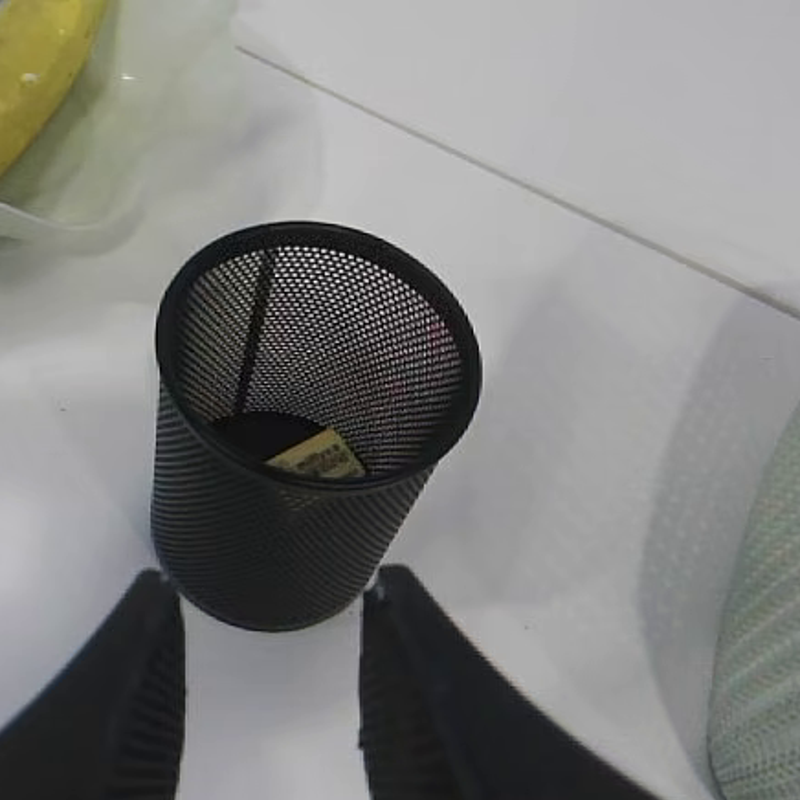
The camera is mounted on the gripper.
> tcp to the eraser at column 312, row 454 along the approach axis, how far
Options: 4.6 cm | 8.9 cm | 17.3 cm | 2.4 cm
17.3 cm
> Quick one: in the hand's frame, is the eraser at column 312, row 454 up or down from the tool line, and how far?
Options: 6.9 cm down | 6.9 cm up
6.9 cm down
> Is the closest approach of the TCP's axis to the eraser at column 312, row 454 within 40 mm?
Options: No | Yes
No
